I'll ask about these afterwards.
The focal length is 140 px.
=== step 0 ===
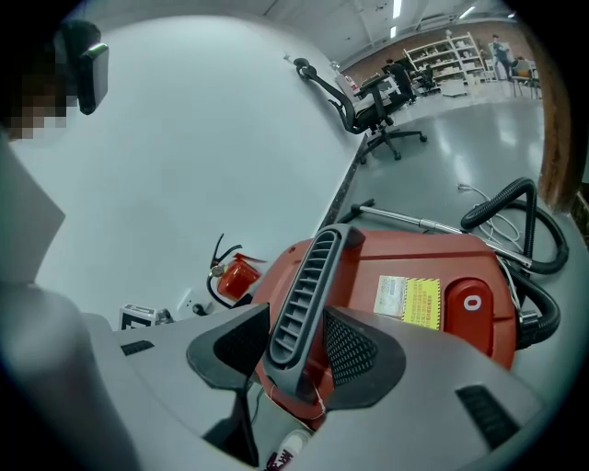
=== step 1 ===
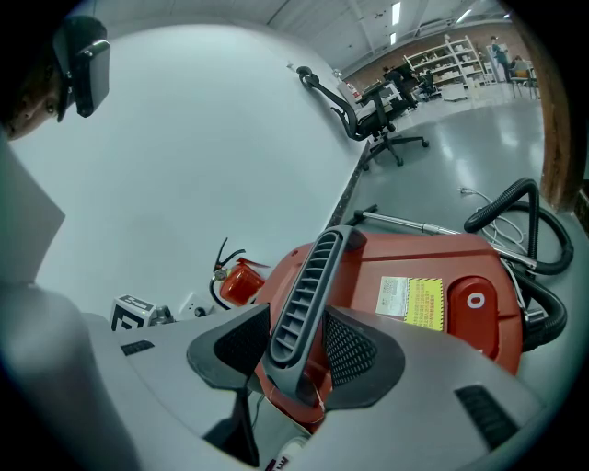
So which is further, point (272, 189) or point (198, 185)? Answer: Point (272, 189).
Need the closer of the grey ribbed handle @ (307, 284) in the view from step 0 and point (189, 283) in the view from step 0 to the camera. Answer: The grey ribbed handle @ (307, 284) in the view from step 0.
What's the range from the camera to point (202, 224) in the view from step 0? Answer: 0.422 m.
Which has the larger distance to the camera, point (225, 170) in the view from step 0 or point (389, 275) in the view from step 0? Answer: Point (225, 170) in the view from step 0.
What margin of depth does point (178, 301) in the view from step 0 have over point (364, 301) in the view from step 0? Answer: 0.241 m.
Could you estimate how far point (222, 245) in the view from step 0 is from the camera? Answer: 0.464 m.
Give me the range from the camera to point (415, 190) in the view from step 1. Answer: 0.667 m.
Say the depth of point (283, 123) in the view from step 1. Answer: 0.711 m.
